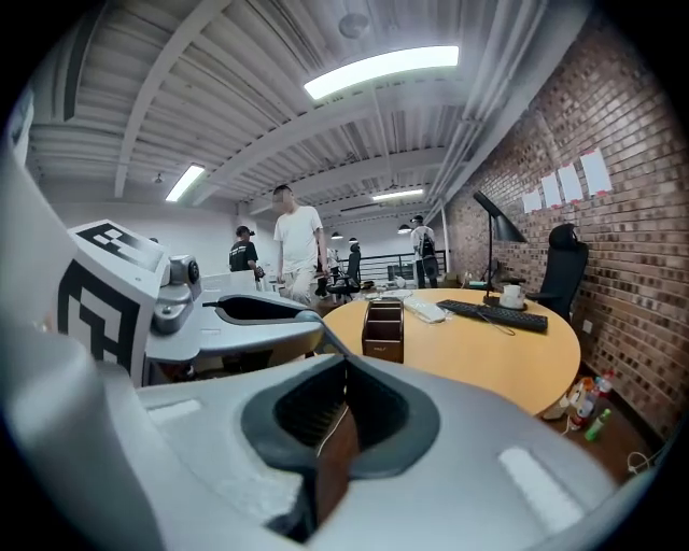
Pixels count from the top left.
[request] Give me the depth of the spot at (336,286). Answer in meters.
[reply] 2.767
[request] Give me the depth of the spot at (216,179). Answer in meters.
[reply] 2.341
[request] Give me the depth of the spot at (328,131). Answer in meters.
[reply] 2.100
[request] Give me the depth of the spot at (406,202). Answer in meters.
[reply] 4.787
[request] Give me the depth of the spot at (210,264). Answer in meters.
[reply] 3.364
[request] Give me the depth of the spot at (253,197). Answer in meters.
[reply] 3.955
